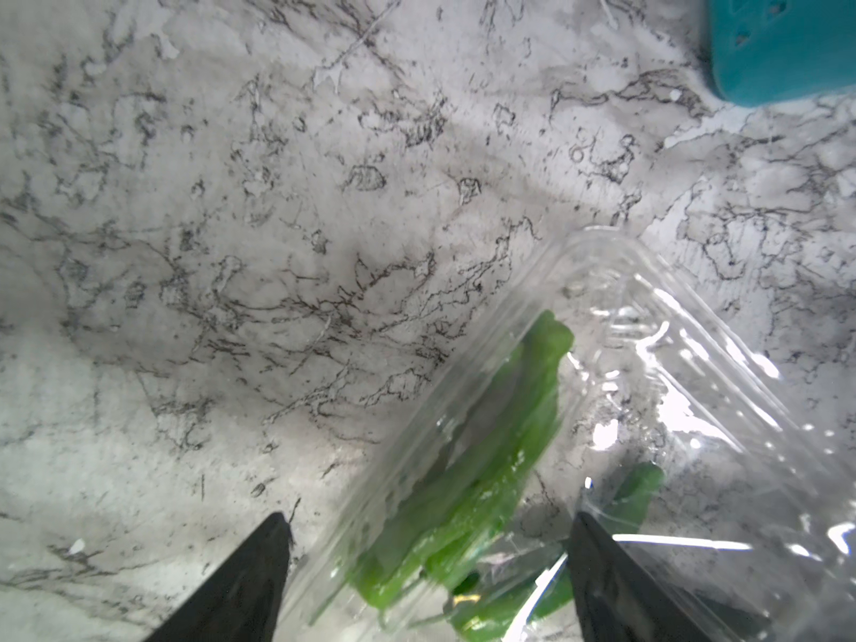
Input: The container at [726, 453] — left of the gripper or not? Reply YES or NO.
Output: NO
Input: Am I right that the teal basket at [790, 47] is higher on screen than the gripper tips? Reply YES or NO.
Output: YES
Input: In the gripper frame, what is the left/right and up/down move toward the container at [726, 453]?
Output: right: 5.6 in / down: 1.5 in
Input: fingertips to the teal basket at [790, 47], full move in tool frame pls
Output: right: 4.6 in / up: 4.3 in / forward: 3.0 in
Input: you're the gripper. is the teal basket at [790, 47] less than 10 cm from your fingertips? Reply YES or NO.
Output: NO
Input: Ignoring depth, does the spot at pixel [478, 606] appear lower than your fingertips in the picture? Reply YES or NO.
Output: YES
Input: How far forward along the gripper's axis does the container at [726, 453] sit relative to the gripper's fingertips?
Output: 2.4 in
